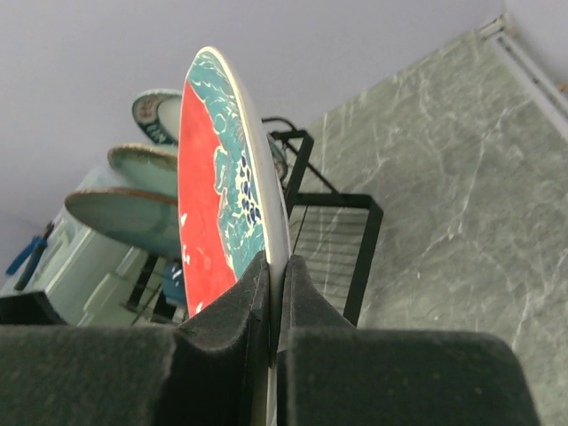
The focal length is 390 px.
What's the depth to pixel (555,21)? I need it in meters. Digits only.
0.52
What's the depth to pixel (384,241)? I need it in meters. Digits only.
0.62
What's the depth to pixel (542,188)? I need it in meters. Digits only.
0.52
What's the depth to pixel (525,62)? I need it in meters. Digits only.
0.63
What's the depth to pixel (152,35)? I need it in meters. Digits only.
0.68
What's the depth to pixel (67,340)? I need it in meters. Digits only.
0.03
